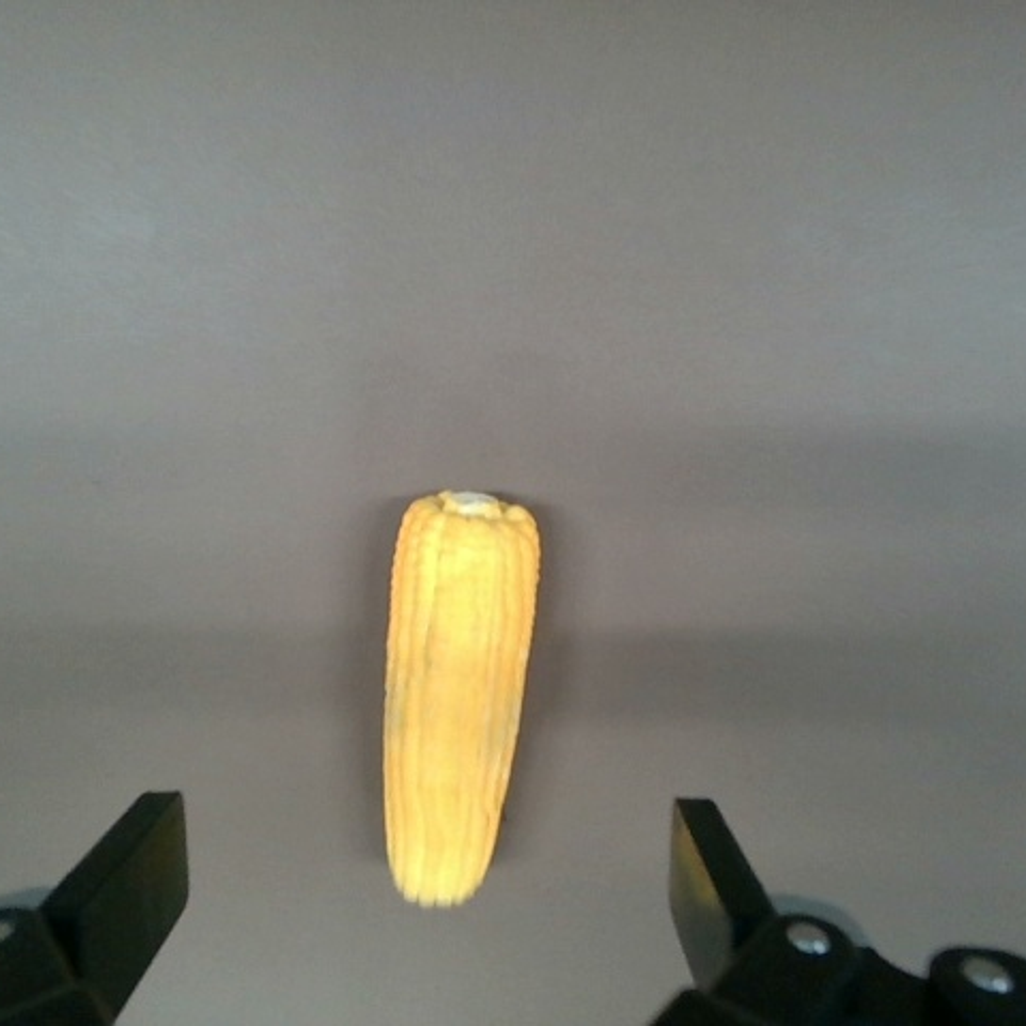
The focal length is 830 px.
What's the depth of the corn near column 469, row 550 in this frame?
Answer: The depth is 27.1 centimetres.
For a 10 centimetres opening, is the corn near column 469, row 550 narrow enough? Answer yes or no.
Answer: Yes
